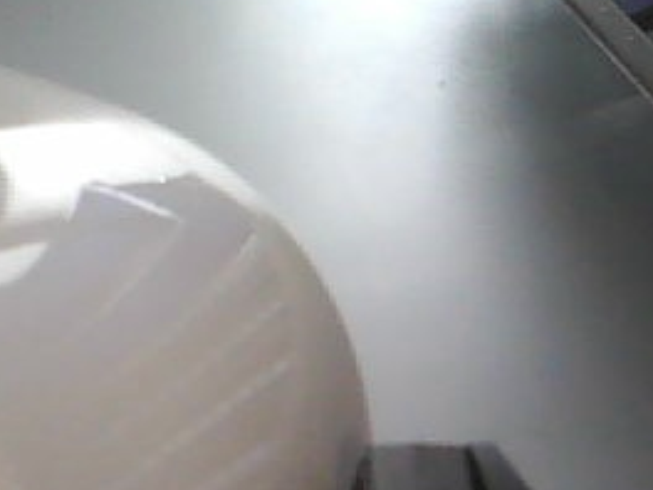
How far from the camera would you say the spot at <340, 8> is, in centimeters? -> around 170.5 cm
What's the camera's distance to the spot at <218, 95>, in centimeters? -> around 161.7 cm
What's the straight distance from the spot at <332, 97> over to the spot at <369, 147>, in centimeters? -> around 10.6 cm
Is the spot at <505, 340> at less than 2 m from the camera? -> yes
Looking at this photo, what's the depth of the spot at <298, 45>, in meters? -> around 1.664 m
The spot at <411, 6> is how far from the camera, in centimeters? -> around 169.5 cm
